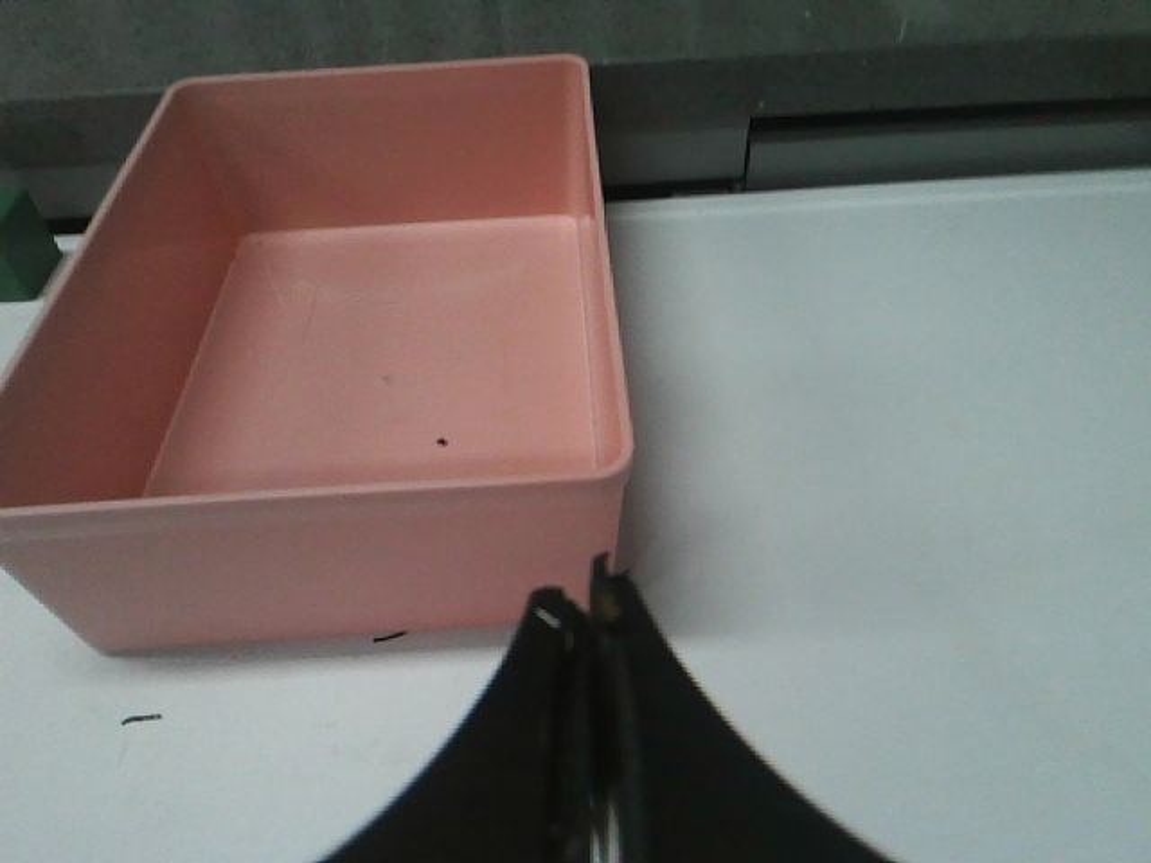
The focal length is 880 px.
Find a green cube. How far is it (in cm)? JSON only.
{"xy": [29, 252], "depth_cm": 53.9}
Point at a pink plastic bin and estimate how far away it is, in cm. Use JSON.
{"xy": [313, 400], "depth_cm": 46.5}
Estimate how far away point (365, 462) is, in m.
0.43
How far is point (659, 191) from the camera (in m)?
0.60
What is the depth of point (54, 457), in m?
0.36
